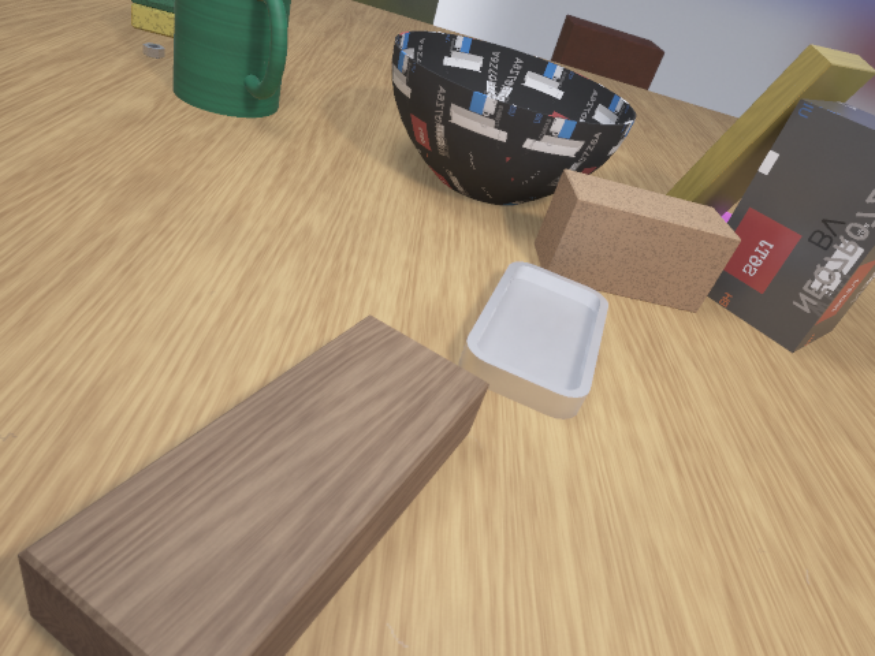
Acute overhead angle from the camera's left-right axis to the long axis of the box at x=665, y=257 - 1°
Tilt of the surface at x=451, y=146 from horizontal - 61°
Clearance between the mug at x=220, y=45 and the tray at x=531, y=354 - 18.6 cm
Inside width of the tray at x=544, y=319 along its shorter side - 4.6 cm
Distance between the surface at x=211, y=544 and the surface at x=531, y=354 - 16.8 cm
